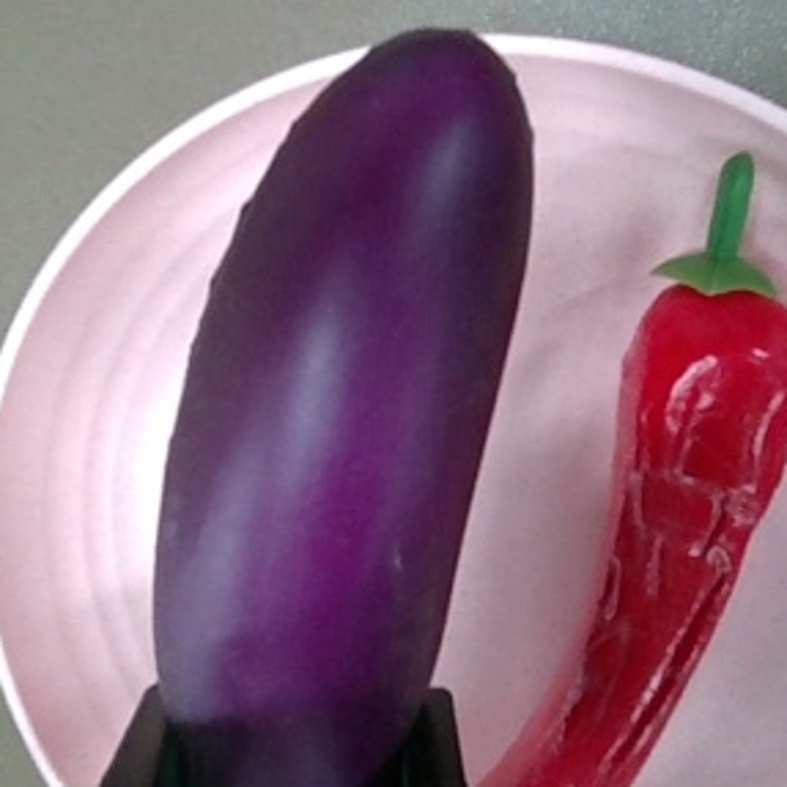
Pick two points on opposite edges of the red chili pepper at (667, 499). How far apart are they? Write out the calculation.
Real size ~ 2.4 cm
Edges: (612, 481), (755, 529)
Size in the image = sqrt((755 - 612)**2 + (529 - 481)**2) = 151 px
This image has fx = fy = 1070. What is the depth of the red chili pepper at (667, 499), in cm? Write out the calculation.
Distance from the camera = focal length * real size / size in the image = 1070 * 2.4 / 151 = 17.0 cm
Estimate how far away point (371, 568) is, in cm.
12.1
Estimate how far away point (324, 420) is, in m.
0.12
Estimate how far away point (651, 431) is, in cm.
17.3
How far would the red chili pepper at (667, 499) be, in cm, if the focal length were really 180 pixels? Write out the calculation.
Distance from the camera = focal length * real size / size in the image = 180 * 2.4 / 151 = 2.9 cm
